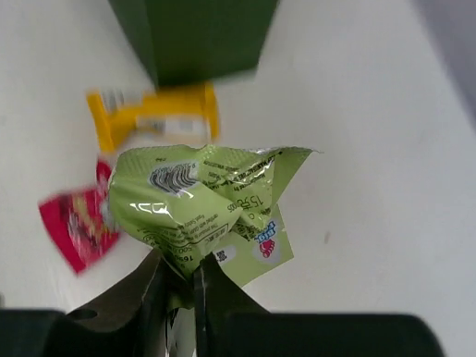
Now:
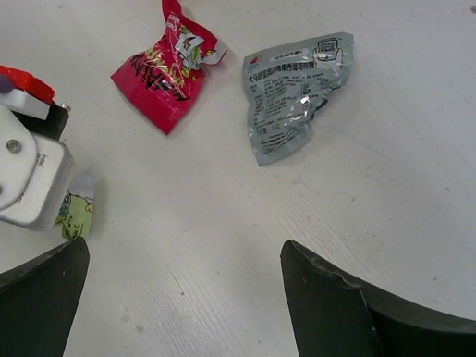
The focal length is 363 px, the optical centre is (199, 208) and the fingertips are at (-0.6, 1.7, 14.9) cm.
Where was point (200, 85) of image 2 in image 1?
[113, 240]
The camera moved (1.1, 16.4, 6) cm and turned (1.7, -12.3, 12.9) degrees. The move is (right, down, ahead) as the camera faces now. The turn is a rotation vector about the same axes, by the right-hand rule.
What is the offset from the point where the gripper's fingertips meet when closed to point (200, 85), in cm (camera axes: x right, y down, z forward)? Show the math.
Same point in image 1: (113, 240)
Lens distortion: small
Corrected for the turn = (113, 240) rotated by (-1.7, 12.3, -12.9) degrees = (202, 259)
Parallax in y = 259 - 85 = 174 px
Pixels from centre = 259 - 208 = 51 px
Depth = (focal length * move down - pixels from centre * move ahead) / parallax = (363 * 16.4 - 51 * 6) / 174 = (5953.2 - 306) / 174 = 5647.2 / 174 = 32.5 cm
Right of the camera = (x - centre x) * depth / focal length = (200 - 199) * 32.5 / 363 = 0.1 cm
Down from the camera = (y - centre y) * depth / focal length = (85 - 208) * 32.5 / 363 = -11.0 cm
From the fingertips = (right, down, depth) - fingertips = (0.1, -11.0, 32.5) - (-0.6, 1.7, 14.9) = (0.7, -12.7, 17.6) cm
Between the fingers? no
